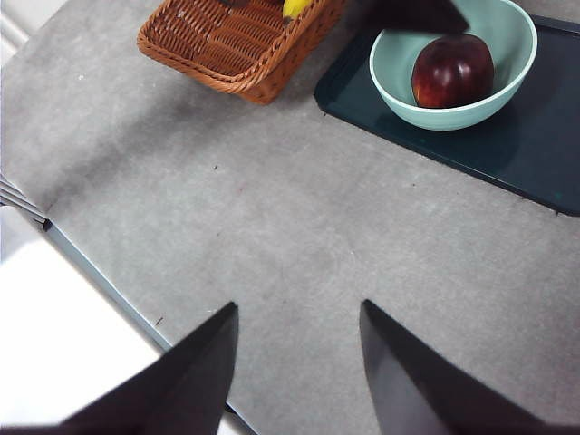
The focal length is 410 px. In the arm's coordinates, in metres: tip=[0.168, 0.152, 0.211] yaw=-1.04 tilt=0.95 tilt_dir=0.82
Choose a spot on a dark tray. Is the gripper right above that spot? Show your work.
Dark tray: pixel (522, 149)
Where the gripper would land: (397, 391)
Error right in the picture ~ 0.115 m
Error up in the picture ~ 0.169 m
Picture right, in the arm's axes = (cos(yaw), sin(yaw)) = (cos(-1.04), sin(-1.04)) = (0.506, -0.862)
Picture up, in the arm's axes = (-sin(yaw), cos(yaw)) = (0.862, 0.506)
Move = error right * picture right + error up * picture up = 0.115 * (0.506, -0.862) + 0.169 * (0.862, 0.506) = (0.204, -0.014) m
Target = tip + move = (0.168, 0.152) + (0.204, -0.014) = (0.372, 0.138) m
Distance to move = sqrt(0.204**2 + (-0.014)**2) = 0.204 m
Lined up (within 0.02 m)? 0.204 >= 0.02, so no
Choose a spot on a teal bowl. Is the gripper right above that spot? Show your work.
Teal bowl: pixel (498, 22)
Where the gripper would land: (397, 391)
Error right in the picture ~ 0.117 m
Error up in the picture ~ 0.261 m
Picture right, in the arm's axes = (cos(yaw), sin(yaw)) = (cos(-1.04), sin(-1.04)) = (0.506, -0.862)
Picture up, in the arm's axes = (-sin(yaw), cos(yaw)) = (0.862, 0.506)
Move = error right * picture right + error up * picture up = 0.117 * (0.506, -0.862) + 0.261 * (0.862, 0.506) = (0.284, 0.031) m
Target = tip + move = (0.168, 0.152) + (0.284, 0.031) = (0.452, 0.183) m
Distance to move = sqrt(0.284**2 + 0.031**2) = 0.286 m
Lined up (within 0.02 m)? 0.286 >= 0.02, so no
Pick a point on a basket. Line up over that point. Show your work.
Basket: pixel (240, 50)
Where the gripper would land: (397, 391)
Error right in the picture ~ -0.132 m
Error up in the picture ~ 0.362 m
Picture right, in the arm's axes = (cos(yaw), sin(yaw)) = (cos(-1.04), sin(-1.04)) = (0.506, -0.862)
Picture up, in the arm's axes = (-sin(yaw), cos(yaw)) = (0.862, 0.506)
Move = error right * picture right + error up * picture up = -0.132 * (0.506, -0.862) + 0.362 * (0.862, 0.506) = (0.245, 0.297) m
Target = tip + move = (0.168, 0.152) + (0.245, 0.297) = (0.413, 0.449) m
Distance to move = sqrt(0.245**2 + 0.297**2) = 0.385 m
Lined up to begin with (within 0.02 m)? 0.385 >= 0.02, so no
